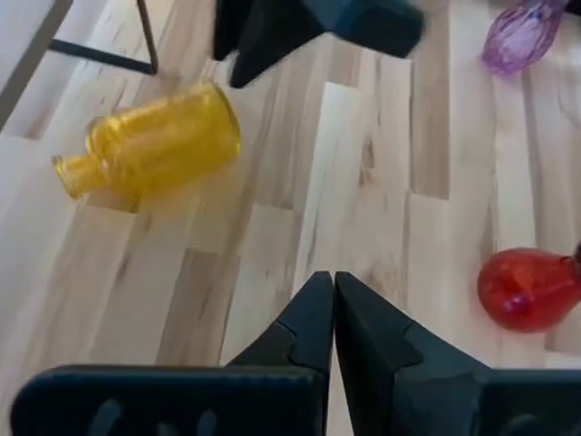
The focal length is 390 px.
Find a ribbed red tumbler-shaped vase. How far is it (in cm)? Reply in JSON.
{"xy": [535, 282], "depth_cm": 28.5}
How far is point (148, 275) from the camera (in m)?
0.29
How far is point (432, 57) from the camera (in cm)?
42.9
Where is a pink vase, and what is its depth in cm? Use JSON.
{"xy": [522, 32], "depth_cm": 39.6}
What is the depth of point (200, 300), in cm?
29.4
